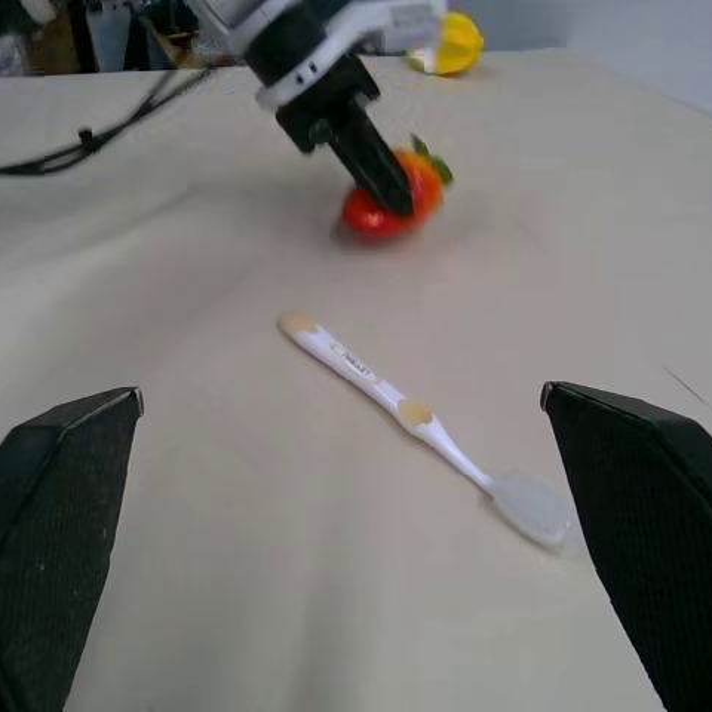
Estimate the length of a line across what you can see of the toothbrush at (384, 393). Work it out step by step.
Actual size ≈ 17.5 cm
Edge pixels: (283, 315), (565, 534)
Size in the image = √((565 − 283)² + (534 − 315)²) = 357 px
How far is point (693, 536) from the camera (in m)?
0.065
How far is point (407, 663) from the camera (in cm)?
19.8
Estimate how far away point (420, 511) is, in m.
0.245
